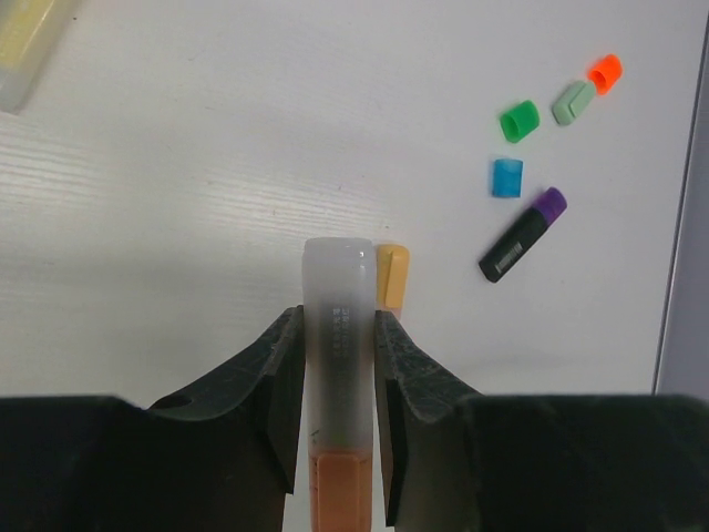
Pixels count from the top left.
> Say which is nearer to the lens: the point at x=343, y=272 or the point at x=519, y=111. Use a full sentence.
Comparing how far the point at x=343, y=272 and the point at x=519, y=111 are from the camera, the nearer is the point at x=343, y=272.
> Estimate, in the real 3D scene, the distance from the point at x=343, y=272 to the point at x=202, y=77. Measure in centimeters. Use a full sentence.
The actual distance between the point at x=343, y=272 and the point at x=202, y=77 is close to 18 centimeters.
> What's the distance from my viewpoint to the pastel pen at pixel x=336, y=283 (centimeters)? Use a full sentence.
The depth of the pastel pen at pixel x=336, y=283 is 14 centimeters.
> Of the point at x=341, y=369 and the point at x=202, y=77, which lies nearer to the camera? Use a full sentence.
Comparing the point at x=341, y=369 with the point at x=202, y=77, the nearer to the camera is the point at x=341, y=369.
